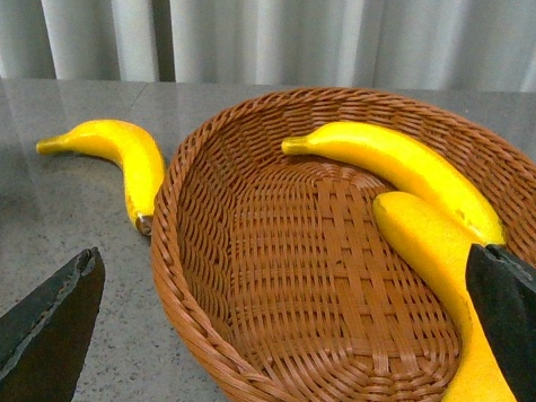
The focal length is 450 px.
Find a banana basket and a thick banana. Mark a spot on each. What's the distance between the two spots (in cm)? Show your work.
Banana basket: pixel (310, 323), depth ≈ 26.5 cm
Thick banana: pixel (386, 151), depth ≈ 37.4 cm
Difference in the image plane ≈ 13.1 cm
Depth difference = 37.4 − 26.5 = 10.9 cm
Straight-line distance = √(difference in the image plane² + depth difference²) = √(13.1² + 10.9²) = 17.0 cm
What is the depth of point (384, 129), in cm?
39.4
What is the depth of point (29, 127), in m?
0.509
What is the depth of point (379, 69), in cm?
65.1
